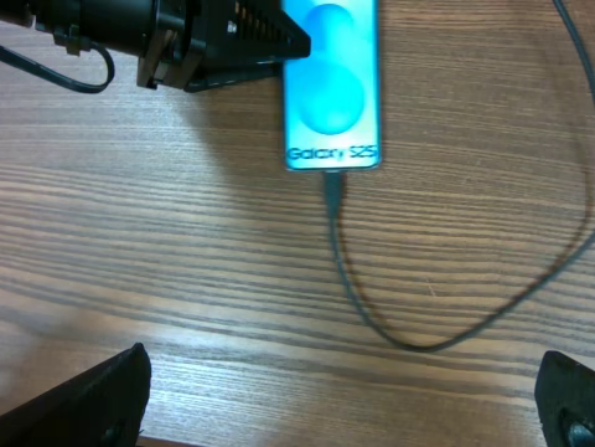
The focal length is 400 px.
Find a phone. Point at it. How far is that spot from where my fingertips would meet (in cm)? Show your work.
Where the fingertips would meet: at (342, 370), depth ≈ 9.5 cm
Phone: at (331, 80), depth ≈ 28.8 cm
Ahead = object depth − fingertip depth = 28.8 − 9.5 = 19.3 cm
Right of the fingertips ≈ -0.8 cm
Down from the fingertips ≈ -13.7 cm
Distance = √(ahead² + right² + down²) = √(19.3² + (-0.8)² + (-13.7)²) = 23.7 cm
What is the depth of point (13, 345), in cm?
35.5
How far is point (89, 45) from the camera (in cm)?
22.3
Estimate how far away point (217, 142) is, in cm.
31.8
